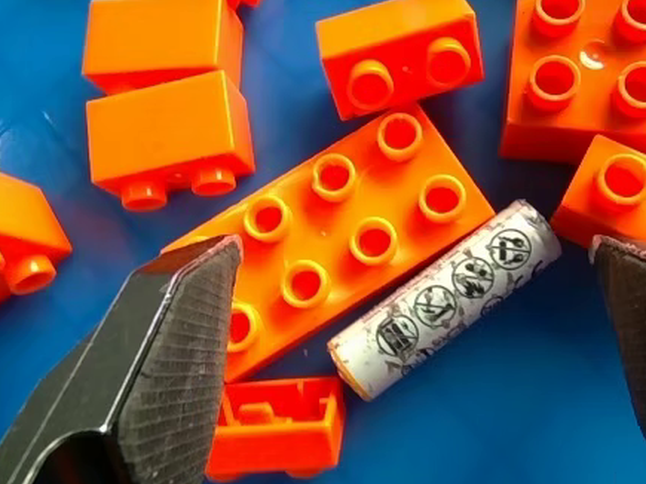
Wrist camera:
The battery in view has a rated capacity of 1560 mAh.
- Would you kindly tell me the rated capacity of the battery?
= 1560 mAh
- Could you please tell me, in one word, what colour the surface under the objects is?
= Blue
- Say how far the grey-silver battery at [444, 299] is from the long orange brick at [334, 239]. In inches, please.
= 1.0
- What's the range from the camera to the spot at [343, 110]? In inches, please.
= 4.7
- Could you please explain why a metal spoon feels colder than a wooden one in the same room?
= Metal conducts heat away from your hand faster than wood does.
- Let me know the depth of the spot at [630, 57]. In inches, please.
= 4.2
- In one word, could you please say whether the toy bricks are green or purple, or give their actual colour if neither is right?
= Orange
- How far does the grey-silver battery at [444, 299] lie from the point of view of this shot? In inches, please.
= 4.2
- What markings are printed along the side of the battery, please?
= Black circular warning symbols
